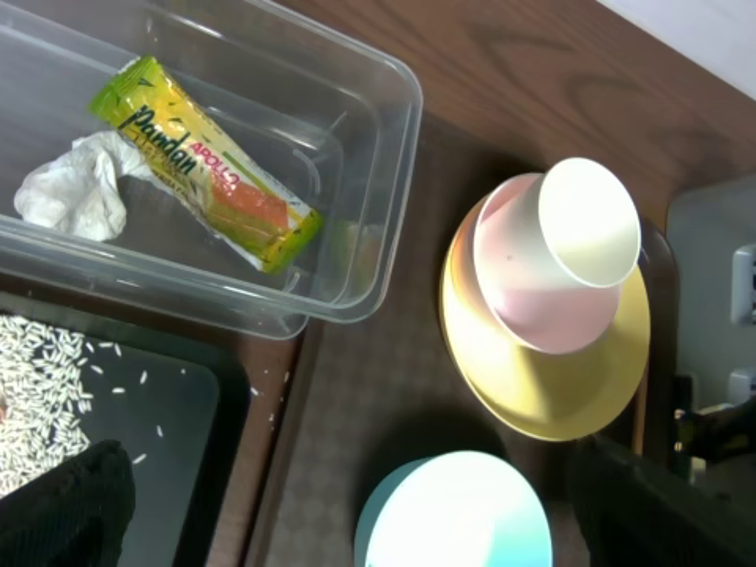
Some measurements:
(1) What does the arm have to do, in the gripper's frame, to bring its fingertips to the light blue bowl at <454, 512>?
Solution: Right 6.7 centimetres, down 19.8 centimetres, forward 15.4 centimetres
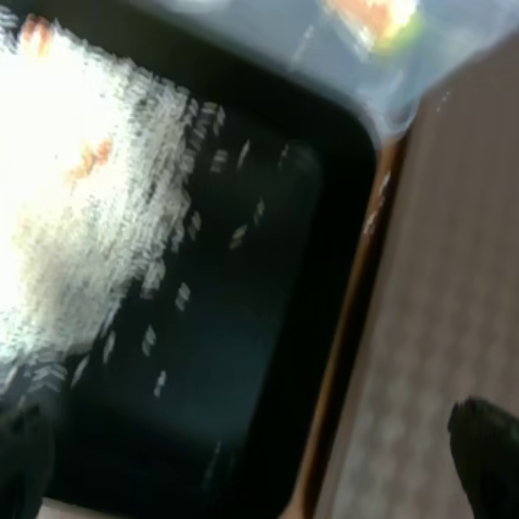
(2) What does the arm have to do, in the gripper's frame, to bring its fingertips to the black tray at <192, 453>?
Solution: Left 2.3 centimetres, down 8.9 centimetres, forward 7.1 centimetres
